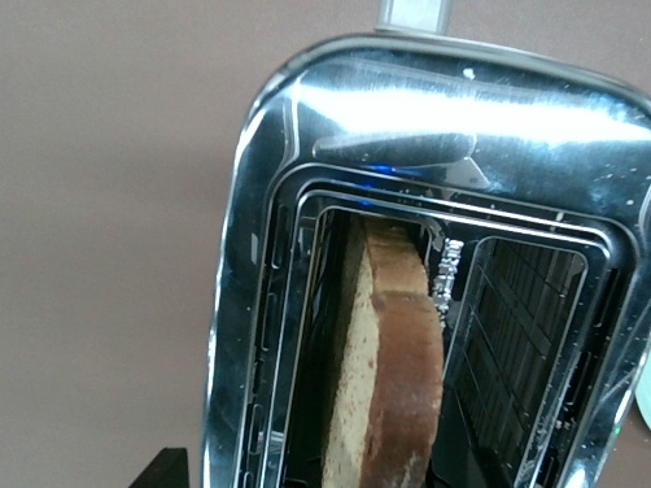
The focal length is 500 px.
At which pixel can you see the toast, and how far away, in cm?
[383,393], 12.7 cm

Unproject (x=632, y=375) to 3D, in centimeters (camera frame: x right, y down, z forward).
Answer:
(10.6, 4.6, 16.4)

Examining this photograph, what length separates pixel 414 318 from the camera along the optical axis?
0.441 ft

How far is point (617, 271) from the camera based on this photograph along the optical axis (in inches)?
6.16

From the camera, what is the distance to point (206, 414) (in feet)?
0.612

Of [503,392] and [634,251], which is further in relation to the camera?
[503,392]

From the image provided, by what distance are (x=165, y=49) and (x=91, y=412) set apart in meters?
0.283

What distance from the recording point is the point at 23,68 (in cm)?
34.7

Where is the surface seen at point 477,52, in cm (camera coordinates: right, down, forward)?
(4.5, -5.7, 14.9)

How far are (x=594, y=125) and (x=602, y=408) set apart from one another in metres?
0.097

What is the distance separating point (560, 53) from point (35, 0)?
1.087 ft

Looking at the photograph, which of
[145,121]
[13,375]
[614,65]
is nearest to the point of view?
[614,65]

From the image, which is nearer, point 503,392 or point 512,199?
point 512,199

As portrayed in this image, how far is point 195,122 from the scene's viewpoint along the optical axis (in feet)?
1.125

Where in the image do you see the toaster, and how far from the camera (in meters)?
[448, 121], 0.149 meters

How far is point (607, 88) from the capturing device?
145 mm

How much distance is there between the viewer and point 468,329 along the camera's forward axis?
0.294 m

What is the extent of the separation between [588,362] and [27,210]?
0.371 metres

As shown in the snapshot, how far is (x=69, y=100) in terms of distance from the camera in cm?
34.9
